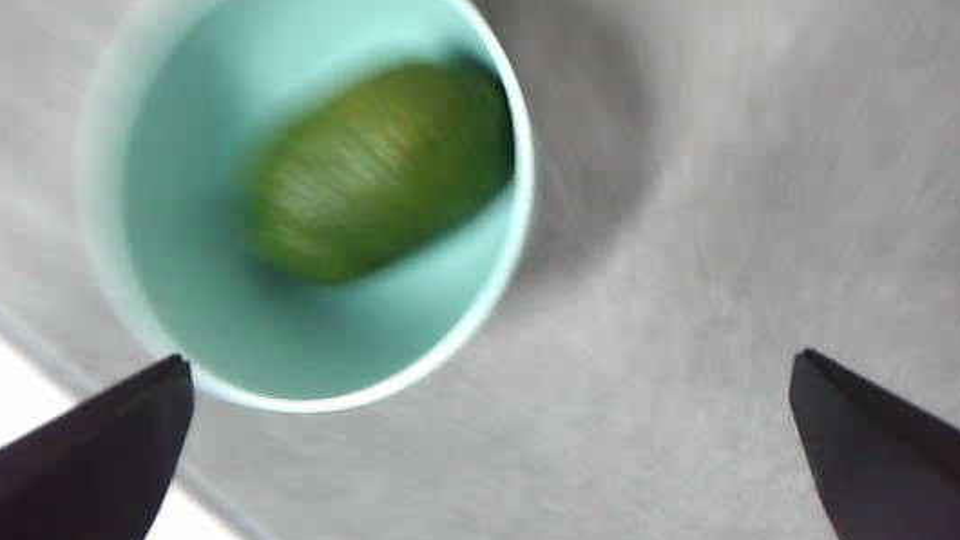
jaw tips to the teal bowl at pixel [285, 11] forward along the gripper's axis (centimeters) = 13.8
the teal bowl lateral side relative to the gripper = left
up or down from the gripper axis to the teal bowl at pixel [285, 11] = up
